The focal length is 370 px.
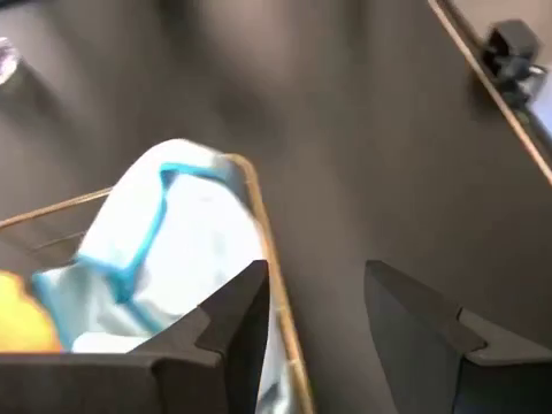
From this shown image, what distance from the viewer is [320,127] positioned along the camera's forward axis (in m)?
0.406

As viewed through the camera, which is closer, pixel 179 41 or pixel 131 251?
pixel 131 251

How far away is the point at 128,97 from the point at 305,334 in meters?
0.364

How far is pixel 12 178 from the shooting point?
0.444m

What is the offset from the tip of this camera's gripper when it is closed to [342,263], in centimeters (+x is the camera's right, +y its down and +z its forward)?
(4.7, 3.1, 22.6)

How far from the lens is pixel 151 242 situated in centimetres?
26.0

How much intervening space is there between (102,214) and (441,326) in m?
0.243

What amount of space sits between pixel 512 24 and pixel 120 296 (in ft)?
1.425

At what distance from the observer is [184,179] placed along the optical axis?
0.230 meters

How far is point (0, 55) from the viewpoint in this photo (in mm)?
517

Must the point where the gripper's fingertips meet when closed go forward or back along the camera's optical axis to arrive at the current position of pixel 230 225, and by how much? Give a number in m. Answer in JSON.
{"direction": "forward", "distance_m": 0.117}

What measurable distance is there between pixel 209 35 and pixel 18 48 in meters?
0.301

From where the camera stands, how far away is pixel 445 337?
62 millimetres

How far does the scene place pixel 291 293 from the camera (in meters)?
0.330

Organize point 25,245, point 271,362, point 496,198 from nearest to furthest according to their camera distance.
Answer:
point 271,362
point 496,198
point 25,245

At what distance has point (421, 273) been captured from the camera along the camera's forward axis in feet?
1.049

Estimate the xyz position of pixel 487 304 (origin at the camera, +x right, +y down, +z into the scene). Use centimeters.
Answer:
(17.3, 8.0, 30.0)

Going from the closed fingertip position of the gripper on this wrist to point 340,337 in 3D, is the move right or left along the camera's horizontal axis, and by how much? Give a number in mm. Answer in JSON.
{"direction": "right", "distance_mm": 42}

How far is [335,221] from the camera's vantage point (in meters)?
0.354

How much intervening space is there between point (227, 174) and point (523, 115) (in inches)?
12.67

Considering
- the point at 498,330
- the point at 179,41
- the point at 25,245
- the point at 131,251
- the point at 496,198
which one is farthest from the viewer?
the point at 179,41

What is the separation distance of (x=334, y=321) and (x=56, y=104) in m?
0.447

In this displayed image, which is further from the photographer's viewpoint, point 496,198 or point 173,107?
point 173,107

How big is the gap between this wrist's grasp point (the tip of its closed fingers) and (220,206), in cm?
12.8

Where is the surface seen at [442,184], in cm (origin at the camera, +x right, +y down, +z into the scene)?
(15.9, -2.1, 35.3)

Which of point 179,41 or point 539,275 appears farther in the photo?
point 179,41

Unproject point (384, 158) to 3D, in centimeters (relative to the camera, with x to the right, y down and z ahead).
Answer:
(11.0, -5.0, 37.6)
